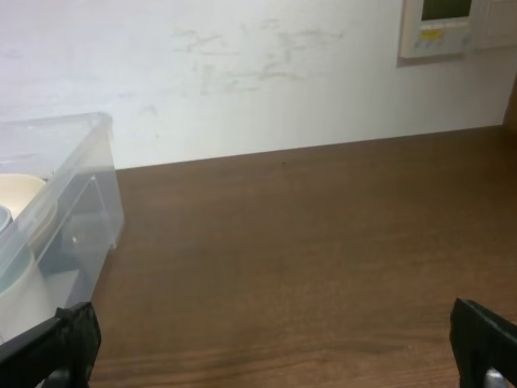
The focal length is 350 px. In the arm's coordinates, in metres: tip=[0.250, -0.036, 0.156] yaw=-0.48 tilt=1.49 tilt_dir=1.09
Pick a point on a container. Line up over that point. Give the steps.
Container: at (30, 275)
Where the gripper would land: below the image
Offset right in the image ≈ -0.152 m
Offset up in the image ≈ 0.097 m
Image right, in the arm's axes = (cos(yaw), sin(yaw)) = (cos(-0.48), sin(-0.48)) = (0.887, -0.462)
Image up, in the arm's axes = (-sin(yaw), cos(yaw)) = (0.462, 0.887)
Move = offset right × image right + offset up × image up = -0.152 × (0.887, -0.462) + 0.097 × (0.462, 0.887) = (-0.090, 0.156) m
New position = tip + move = (0.250, -0.036) + (-0.090, 0.156) = (0.160, 0.120) m
Distance to move = √((-0.090)² + 0.156²) = 0.180 m
Lined up before the move (within 0.02 m)? 0.180 ≥ 0.02, so no
